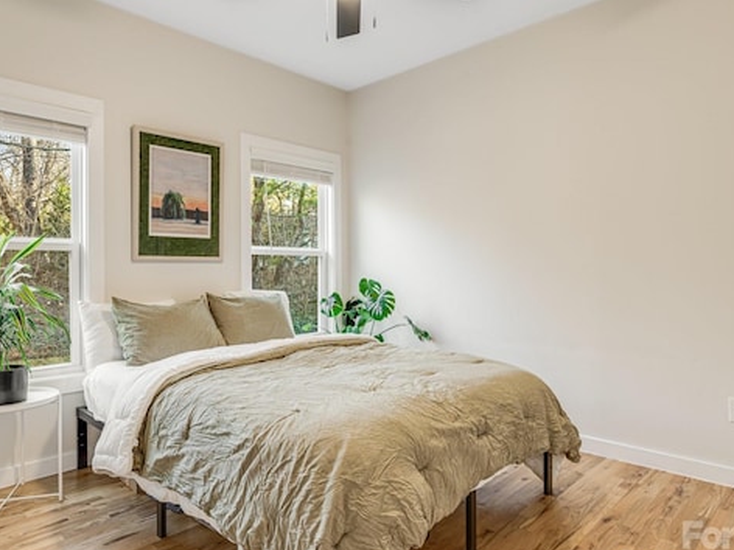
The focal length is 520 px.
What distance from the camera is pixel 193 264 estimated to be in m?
3.46

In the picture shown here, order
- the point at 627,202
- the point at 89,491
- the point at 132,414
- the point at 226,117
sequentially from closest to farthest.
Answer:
1. the point at 132,414
2. the point at 89,491
3. the point at 627,202
4. the point at 226,117

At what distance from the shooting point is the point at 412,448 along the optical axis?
1688mm

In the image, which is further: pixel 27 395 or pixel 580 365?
pixel 580 365

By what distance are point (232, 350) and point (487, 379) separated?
4.04 ft

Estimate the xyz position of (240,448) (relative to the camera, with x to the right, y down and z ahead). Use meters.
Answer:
(-0.42, 0.58, 1.69)

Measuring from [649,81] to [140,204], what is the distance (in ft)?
10.0

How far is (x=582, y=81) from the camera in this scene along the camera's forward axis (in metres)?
3.23

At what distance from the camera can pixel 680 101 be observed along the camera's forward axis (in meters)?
2.87

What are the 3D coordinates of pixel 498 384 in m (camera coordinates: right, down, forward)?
(0.57, 0.48, 2.28)

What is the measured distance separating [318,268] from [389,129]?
131 cm

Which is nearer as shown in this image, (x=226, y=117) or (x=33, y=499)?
(x=33, y=499)

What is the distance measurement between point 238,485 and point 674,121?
2.86 metres

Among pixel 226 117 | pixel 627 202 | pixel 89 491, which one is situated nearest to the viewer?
pixel 89 491

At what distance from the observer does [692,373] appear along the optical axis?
113 inches

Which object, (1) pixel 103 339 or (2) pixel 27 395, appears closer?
(2) pixel 27 395

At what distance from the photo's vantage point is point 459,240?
383 cm

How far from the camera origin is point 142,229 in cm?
316

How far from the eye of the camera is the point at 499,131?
3604 millimetres

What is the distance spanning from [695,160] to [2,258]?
3.74 meters

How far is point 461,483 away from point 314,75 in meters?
3.39

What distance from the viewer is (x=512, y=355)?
3.56m

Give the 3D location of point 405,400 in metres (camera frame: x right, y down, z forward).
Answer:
(0.14, 0.46, 1.91)
